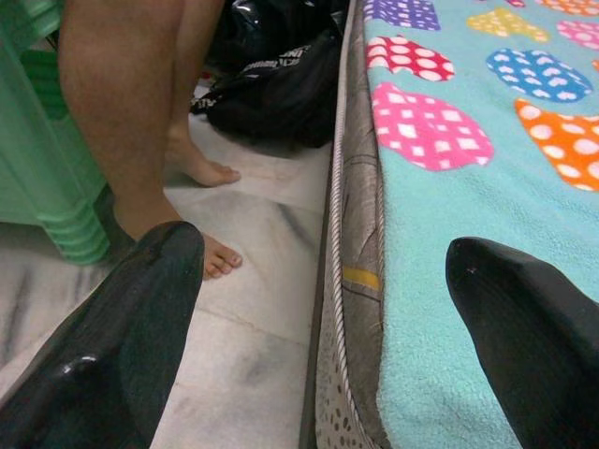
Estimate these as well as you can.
How far does the camera sit from point (x=438, y=172)?
approx. 0.317 meters

Let me know whether the floor near (x=235, y=310) is farther from the camera than 0.5 meters. Write 1 for yes and 0 for no.
1

I need to know: is point (x=85, y=190) over 1 meter from the camera? Write 1 for yes and 0 for no.
0

